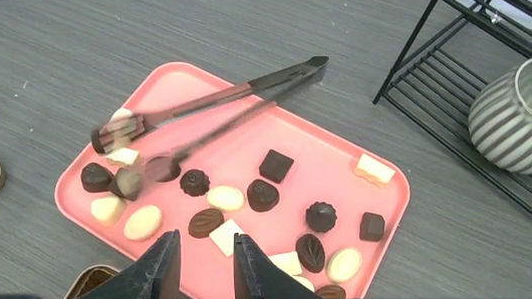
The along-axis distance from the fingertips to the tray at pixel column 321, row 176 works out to 8 in.
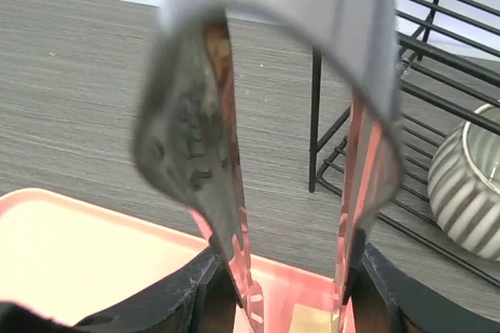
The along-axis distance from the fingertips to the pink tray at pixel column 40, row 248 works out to 4 in.
